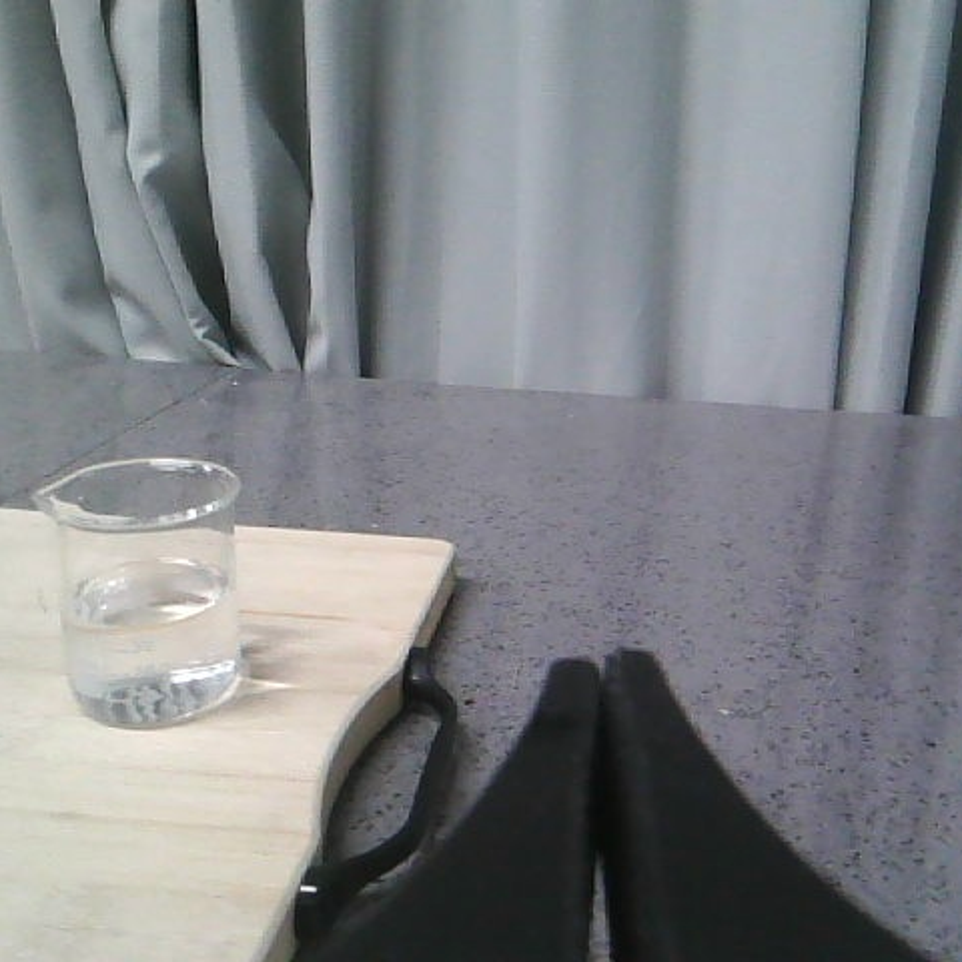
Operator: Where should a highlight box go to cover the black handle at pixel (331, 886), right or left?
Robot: left
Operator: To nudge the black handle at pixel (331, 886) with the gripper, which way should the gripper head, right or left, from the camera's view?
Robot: left
